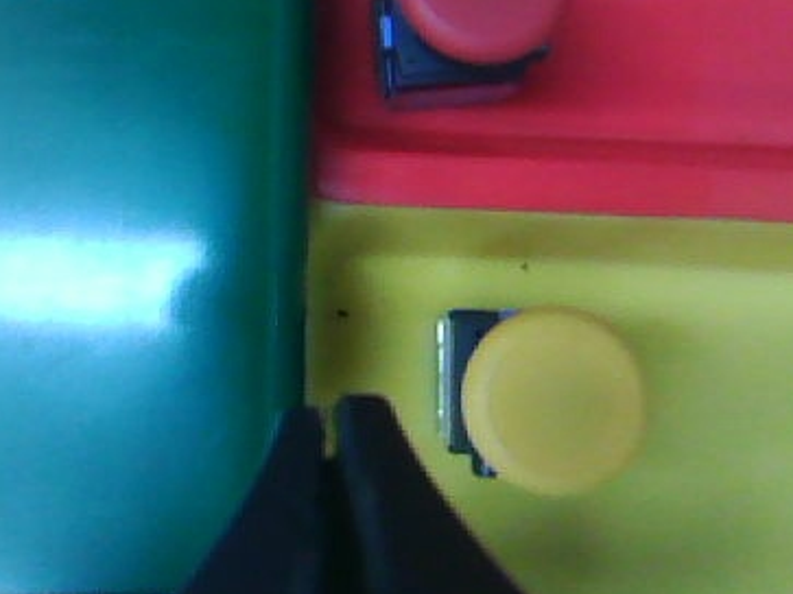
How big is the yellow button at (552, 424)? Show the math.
Physical size ≈ 3.7 cm
Endpoints: (552, 309), (552, 494)
Size in the image = 494 − 309 = 185 px
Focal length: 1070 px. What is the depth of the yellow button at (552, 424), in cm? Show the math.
Distance from the camera = focal length × physical size / size in the image = 1070 × 3.7 / 185 = 21.4 cm
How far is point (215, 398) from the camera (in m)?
0.22
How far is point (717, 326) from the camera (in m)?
0.29
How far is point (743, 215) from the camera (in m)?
0.27
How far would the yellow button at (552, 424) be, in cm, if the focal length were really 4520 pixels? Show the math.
Distance from the camera = focal length × physical size / size in the image = 4520 × 3.7 / 185 = 90.4 cm
